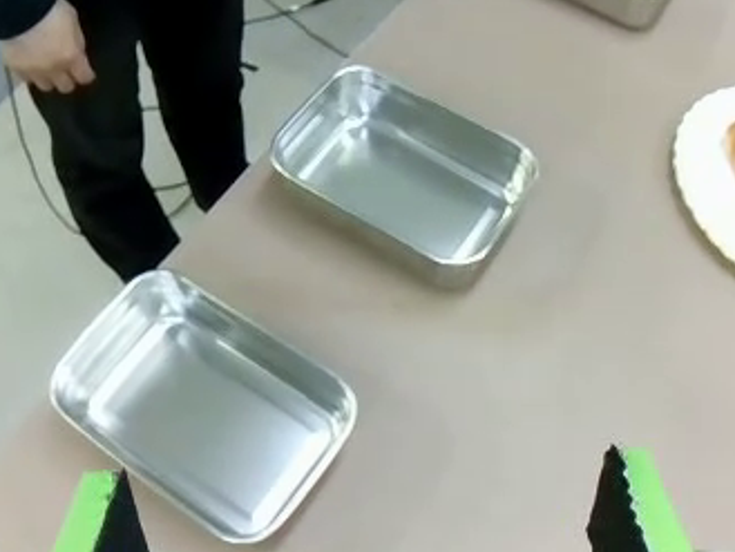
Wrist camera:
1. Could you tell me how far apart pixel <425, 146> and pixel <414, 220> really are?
About 7.1 cm
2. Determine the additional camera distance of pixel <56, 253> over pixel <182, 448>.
About 111.2 cm
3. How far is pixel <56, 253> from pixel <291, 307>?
About 121.9 cm
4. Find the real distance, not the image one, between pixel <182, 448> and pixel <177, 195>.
About 127.4 cm
